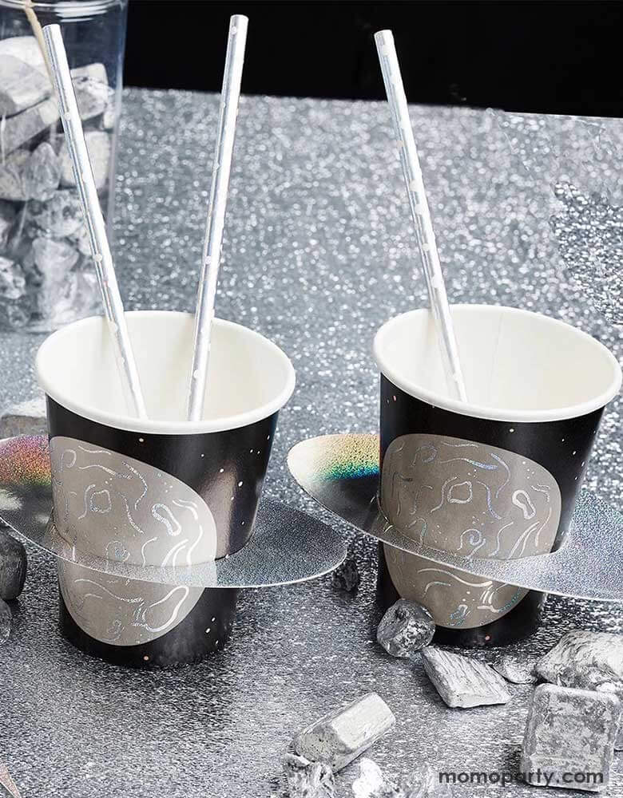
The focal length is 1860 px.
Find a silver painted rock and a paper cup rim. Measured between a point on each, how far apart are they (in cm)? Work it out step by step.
Silver painted rock: at (569, 738), depth ≈ 57.2 cm
Paper cup rim: at (157, 423), depth ≈ 57.1 cm
Difference in the image plane ≈ 15.9 cm
Depth difference = 57.2 - 57.1 = 0.1 cm
Straight-line distance = √(difference in the image plane² + depth difference²) = √(15.9² + 0.1²) = 15.9 cm
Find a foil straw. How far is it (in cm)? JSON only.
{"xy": [216, 215], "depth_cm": 59.9}
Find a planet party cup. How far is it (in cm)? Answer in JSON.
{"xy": [156, 476], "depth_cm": 57.7}
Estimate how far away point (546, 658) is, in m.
0.62
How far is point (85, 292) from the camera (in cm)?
82.0
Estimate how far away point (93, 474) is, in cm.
58.2
